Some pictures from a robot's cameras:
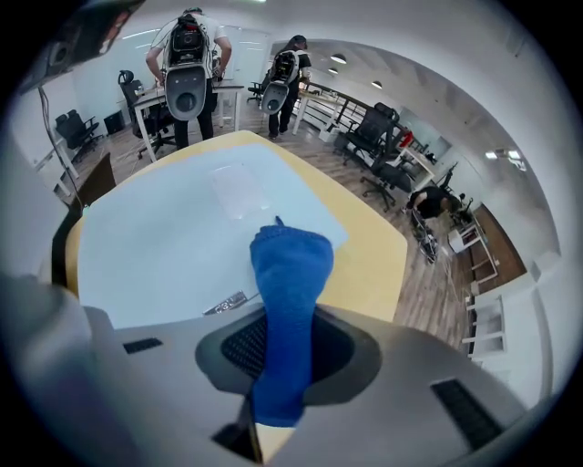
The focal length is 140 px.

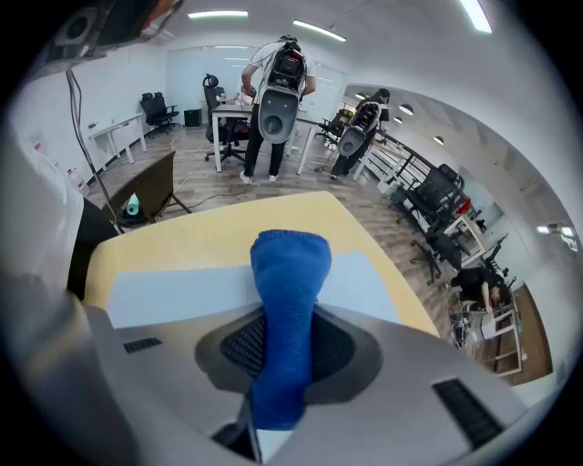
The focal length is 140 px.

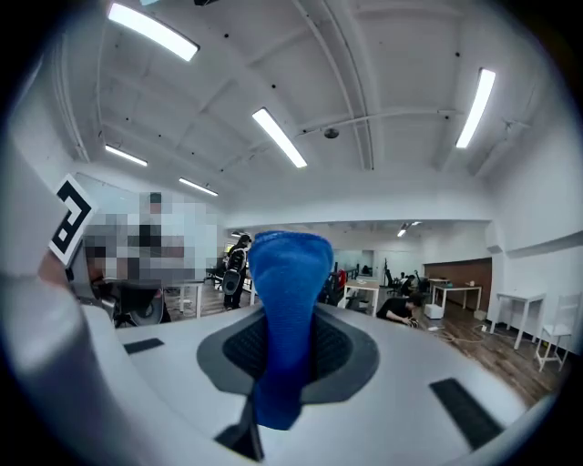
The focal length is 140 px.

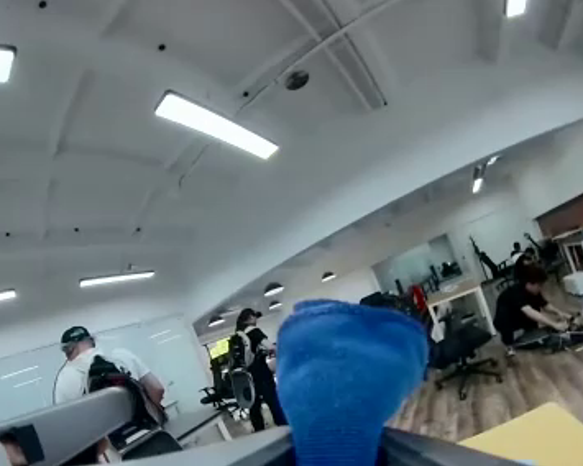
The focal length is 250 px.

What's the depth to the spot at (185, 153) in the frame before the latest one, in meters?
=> 2.95
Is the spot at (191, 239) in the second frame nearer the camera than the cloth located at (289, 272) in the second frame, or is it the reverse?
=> cloth located at (289, 272) in the second frame
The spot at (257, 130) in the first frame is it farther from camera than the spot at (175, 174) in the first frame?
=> Yes.
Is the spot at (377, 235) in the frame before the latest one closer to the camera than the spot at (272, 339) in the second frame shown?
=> No.
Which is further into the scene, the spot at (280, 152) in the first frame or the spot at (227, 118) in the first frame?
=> spot at (227, 118) in the first frame
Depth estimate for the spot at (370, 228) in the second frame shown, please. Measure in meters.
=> 1.57
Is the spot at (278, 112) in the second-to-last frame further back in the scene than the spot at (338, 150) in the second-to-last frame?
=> No.
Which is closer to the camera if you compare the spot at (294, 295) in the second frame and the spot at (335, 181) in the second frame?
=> spot at (294, 295) in the second frame
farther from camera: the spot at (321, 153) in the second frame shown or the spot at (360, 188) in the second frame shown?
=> spot at (321, 153) in the second frame shown
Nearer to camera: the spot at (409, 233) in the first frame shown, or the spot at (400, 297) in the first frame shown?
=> spot at (400, 297) in the first frame shown
